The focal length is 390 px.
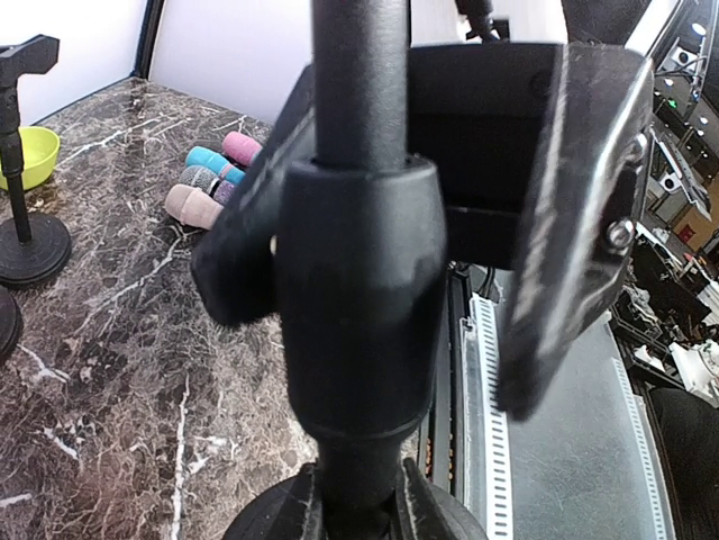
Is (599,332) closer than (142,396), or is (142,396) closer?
(142,396)

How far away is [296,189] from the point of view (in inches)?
2.25

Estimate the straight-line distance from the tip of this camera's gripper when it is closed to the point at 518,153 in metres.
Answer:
0.096

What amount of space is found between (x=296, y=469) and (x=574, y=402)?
449 millimetres

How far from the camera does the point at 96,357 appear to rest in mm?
297

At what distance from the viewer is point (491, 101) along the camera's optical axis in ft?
0.293

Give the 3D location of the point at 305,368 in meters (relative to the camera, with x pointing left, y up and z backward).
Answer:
(0.008, -0.016, -0.063)

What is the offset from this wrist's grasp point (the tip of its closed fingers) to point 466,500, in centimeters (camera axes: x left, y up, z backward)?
(-11.8, -18.2, -24.7)

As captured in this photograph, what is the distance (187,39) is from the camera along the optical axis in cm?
70.8

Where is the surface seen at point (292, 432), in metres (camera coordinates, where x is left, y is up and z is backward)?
(0.053, -0.148, -0.333)

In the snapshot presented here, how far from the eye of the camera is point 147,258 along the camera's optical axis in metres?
0.400

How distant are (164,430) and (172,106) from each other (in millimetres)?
620

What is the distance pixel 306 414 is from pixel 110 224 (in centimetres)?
45.3

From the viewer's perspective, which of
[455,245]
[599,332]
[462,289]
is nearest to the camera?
[455,245]

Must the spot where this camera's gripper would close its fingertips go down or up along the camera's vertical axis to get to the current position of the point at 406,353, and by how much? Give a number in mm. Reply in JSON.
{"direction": "up", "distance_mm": 41}

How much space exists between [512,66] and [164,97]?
0.785 metres

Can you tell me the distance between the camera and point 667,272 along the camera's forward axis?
8.287 feet

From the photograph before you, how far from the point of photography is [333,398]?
62mm

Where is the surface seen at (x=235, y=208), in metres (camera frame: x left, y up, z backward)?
(0.020, 0.011, -0.065)

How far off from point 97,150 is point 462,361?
615mm

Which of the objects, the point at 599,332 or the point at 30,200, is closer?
the point at 30,200

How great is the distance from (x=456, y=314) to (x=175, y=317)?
0.378m

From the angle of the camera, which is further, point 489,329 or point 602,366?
point 602,366

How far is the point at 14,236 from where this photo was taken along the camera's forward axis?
31.0 centimetres

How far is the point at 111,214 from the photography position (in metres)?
0.418

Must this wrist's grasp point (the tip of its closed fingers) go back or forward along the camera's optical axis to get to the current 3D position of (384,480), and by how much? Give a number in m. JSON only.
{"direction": "back", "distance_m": 0.020}

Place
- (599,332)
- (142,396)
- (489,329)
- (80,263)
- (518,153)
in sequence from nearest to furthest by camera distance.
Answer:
(518,153)
(142,396)
(80,263)
(489,329)
(599,332)
